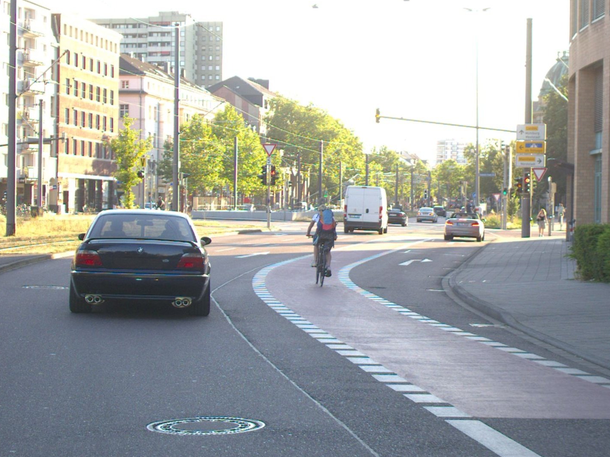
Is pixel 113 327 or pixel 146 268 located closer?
pixel 113 327

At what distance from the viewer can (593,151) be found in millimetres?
56867

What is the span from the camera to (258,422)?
9881mm

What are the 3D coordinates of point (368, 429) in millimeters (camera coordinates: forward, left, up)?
(9529, -411, -1299)

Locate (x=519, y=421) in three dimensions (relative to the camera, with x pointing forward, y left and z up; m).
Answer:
(10.02, -1.47, -1.32)

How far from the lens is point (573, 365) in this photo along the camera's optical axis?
46.5 ft

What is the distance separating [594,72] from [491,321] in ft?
126

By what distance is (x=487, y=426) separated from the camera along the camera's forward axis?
9.80m

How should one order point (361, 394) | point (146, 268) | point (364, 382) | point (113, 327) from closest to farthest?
point (361, 394) → point (364, 382) → point (113, 327) → point (146, 268)

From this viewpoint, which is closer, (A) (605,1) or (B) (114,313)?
(B) (114,313)

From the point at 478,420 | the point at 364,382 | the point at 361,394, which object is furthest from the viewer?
the point at 364,382

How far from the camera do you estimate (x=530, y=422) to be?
33.5ft

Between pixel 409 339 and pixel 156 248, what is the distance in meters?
3.63

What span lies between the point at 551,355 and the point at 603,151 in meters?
43.0

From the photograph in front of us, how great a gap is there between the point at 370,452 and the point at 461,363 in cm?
524

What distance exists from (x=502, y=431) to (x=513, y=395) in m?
1.97

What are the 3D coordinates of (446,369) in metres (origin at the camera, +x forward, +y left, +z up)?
(13.27, -1.28, -1.27)

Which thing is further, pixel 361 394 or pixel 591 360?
pixel 591 360

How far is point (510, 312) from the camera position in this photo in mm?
20765

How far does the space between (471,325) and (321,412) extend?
353 inches

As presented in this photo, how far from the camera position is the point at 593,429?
9744 mm

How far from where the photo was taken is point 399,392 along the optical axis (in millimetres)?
11350

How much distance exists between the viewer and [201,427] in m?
9.56
